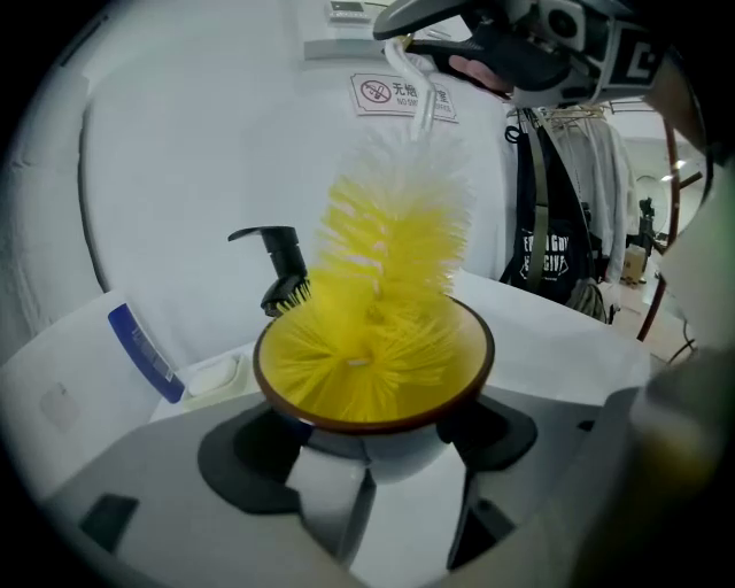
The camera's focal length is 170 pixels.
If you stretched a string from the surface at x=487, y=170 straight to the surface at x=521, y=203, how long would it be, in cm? 12.5 cm.
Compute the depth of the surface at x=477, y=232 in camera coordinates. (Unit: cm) 39.9 cm.
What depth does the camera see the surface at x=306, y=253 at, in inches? 12.0 in.
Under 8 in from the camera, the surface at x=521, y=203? No.
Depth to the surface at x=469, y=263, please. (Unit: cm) 42.6 cm.
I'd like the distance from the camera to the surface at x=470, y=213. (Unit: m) 0.372 m.
